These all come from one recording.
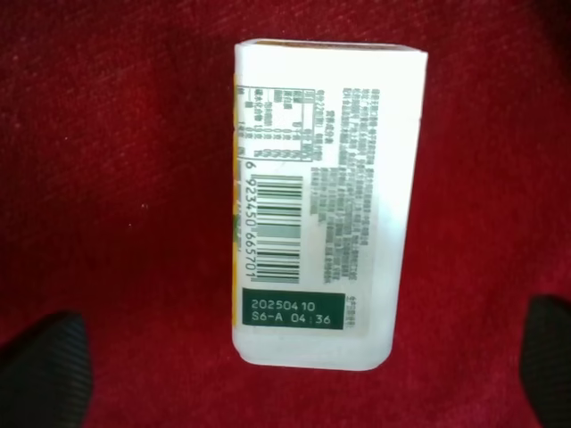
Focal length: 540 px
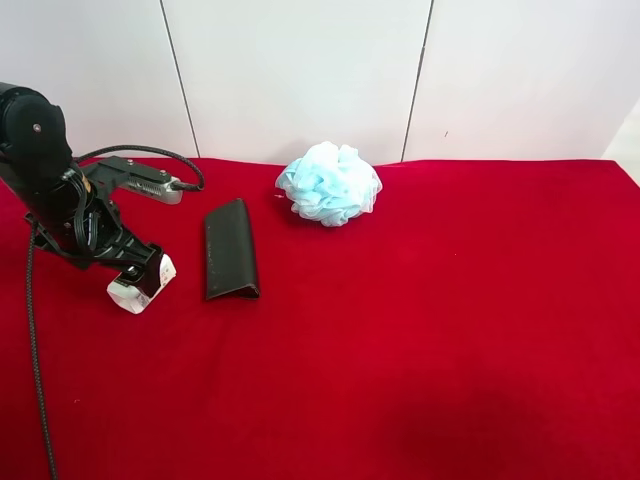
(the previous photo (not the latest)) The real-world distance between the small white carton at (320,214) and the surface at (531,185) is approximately 7.6 centimeters.
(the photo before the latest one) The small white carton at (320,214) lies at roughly 12.2 centimeters from the camera.
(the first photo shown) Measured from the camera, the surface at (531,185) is 16.2 centimeters away.
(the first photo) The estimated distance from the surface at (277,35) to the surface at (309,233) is 6.0 centimeters.
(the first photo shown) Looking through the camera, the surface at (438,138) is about 15.8 centimeters away.
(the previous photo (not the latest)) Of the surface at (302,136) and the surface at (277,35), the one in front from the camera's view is the surface at (302,136).
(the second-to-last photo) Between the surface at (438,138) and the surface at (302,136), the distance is 5.7 centimeters.
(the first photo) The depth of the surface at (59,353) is 11.3 centimeters.
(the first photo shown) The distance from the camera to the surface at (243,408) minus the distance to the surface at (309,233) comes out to 6.3 centimeters.
